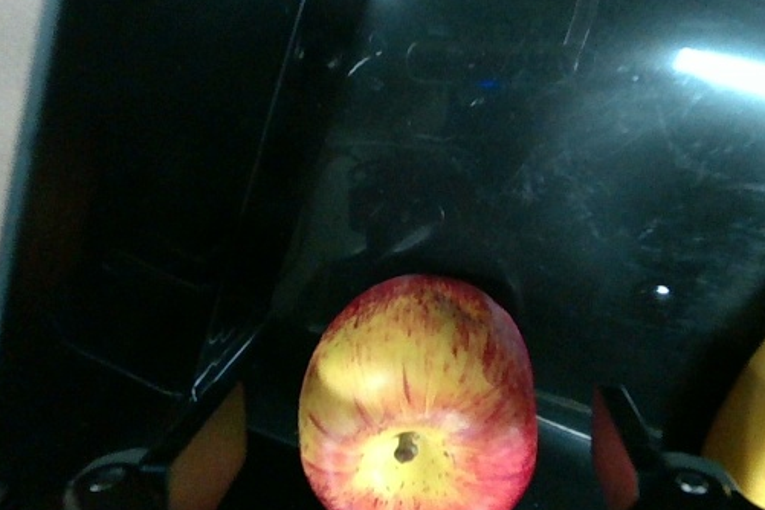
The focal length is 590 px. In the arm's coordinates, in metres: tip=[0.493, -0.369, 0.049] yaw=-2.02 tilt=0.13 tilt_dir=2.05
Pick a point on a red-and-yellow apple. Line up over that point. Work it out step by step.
Red-and-yellow apple: at (417, 432)
Spot straight below the gripper: (418, 418)
Offset right in the picture: about 0.001 m
Offset up in the picture: about 0.003 m
Picture right, in the arm's axes = (cos(yaw), sin(yaw)) = (cos(-2.02), sin(-2.02)) = (-0.434, -0.901)
Picture up, in the arm's axes = (-sin(yaw), cos(yaw)) = (0.901, -0.434)
Move = offset right * picture right + offset up * picture up = 0.001 * (-0.434, -0.901) + 0.003 * (0.901, -0.434) = (0.002, -0.002) m
Goal = tip + move = (0.493, -0.369) + (0.002, -0.002) = (0.495, -0.371) m
Distance to move = sqrt(0.002^2 + (-0.002)^2) = 0.003 m
Lined up already (within 0.02 m)? 0.003 < 0.02, so yes
